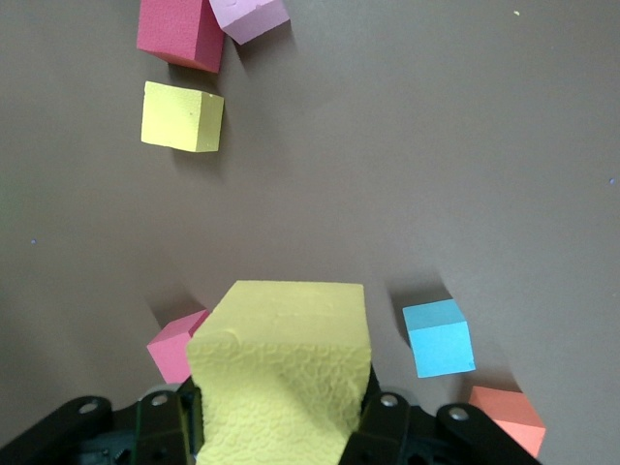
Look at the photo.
Measure how far point (x=294, y=244) and the yellow block located at (x=285, y=373) are from each other.
33.2 centimetres
Measure how far point (x=20, y=288) and point (x=173, y=63) are from each other.
37.6 centimetres
Measure how far point (x=174, y=273) and point (x=325, y=301) are from each other.
37.3 centimetres
